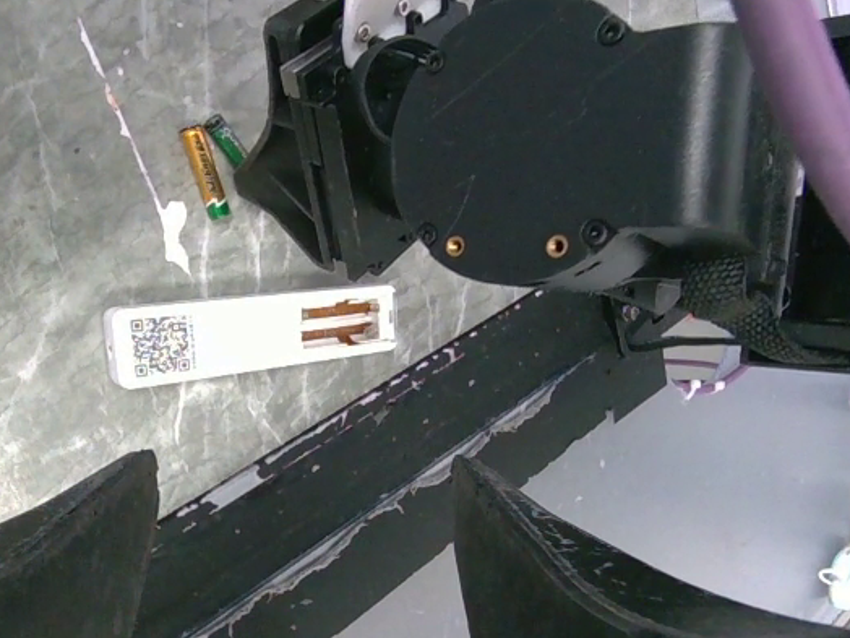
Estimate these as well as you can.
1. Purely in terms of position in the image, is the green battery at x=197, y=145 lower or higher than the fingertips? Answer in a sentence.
In the image, the green battery at x=197, y=145 appears higher than the fingertips.
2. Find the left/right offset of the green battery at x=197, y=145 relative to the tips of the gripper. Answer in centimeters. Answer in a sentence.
The off-center distance of the green battery at x=197, y=145 from the gripper centerline is 5.7 cm to the left.
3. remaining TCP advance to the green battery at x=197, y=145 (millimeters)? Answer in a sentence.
To be level with the green battery at x=197, y=145, the gripper must still advance 205 mm.
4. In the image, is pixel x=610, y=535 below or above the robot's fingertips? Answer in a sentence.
Pixel x=610, y=535 appears below the robot's fingertips in the image.
